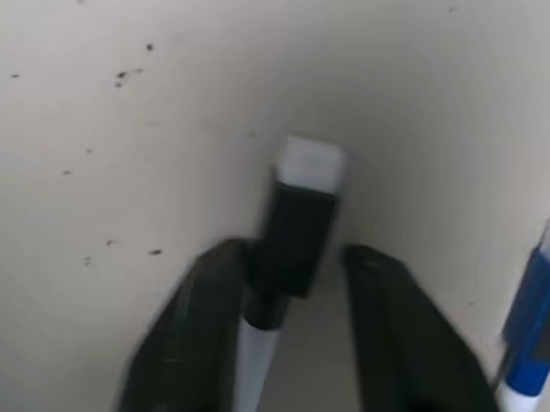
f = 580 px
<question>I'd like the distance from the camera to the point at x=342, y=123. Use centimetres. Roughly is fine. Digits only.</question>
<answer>12</answer>
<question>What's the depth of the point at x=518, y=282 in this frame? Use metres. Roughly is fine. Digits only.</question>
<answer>0.14</answer>
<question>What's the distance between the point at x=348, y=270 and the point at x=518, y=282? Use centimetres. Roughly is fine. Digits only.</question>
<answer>5</answer>
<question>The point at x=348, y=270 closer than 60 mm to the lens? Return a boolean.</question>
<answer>False</answer>
